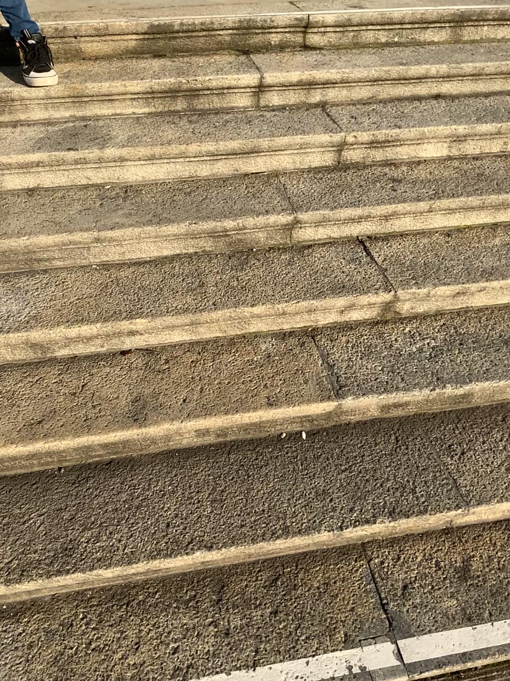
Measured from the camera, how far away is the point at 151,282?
180 centimetres

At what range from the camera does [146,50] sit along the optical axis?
2330 mm

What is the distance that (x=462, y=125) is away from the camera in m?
2.19

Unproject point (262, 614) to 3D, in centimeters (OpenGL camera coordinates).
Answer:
(2, -68, -137)

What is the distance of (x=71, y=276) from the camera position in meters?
1.83

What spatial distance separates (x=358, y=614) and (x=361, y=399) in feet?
1.80

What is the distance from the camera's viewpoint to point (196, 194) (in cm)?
198

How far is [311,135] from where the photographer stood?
2076mm

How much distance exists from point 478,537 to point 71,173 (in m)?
1.71

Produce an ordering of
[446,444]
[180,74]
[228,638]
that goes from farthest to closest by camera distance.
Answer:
[180,74] → [446,444] → [228,638]

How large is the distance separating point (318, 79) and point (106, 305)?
4.12 feet

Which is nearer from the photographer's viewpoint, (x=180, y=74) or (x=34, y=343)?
(x=34, y=343)

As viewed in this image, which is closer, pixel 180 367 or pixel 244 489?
pixel 244 489

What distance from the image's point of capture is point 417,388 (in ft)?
5.34

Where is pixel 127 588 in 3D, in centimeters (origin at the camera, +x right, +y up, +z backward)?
(-32, -65, -143)

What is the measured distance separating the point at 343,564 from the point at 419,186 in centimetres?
132

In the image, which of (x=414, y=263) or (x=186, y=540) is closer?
(x=186, y=540)

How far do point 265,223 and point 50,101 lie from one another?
1018 mm

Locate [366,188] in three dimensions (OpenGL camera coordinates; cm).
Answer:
(40, 52, -201)

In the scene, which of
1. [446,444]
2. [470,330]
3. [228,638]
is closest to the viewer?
[228,638]

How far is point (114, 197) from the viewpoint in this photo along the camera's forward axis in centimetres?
196

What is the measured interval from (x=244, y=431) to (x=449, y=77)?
67.8 inches

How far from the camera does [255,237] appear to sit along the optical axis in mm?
1889
